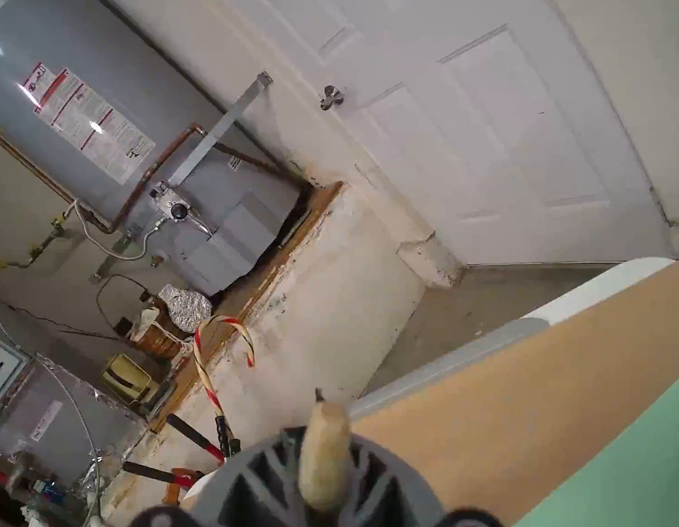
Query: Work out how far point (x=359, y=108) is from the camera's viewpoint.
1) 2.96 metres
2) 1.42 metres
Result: 2
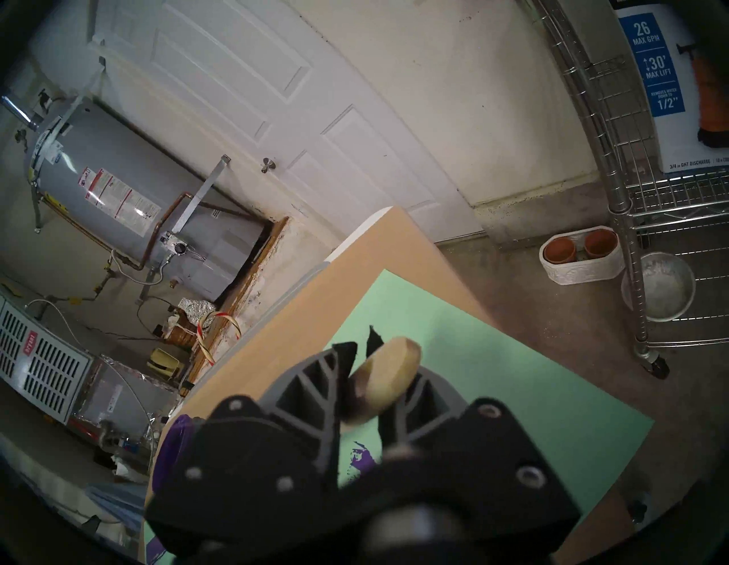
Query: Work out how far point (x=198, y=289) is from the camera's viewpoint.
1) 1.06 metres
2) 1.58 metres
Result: 2
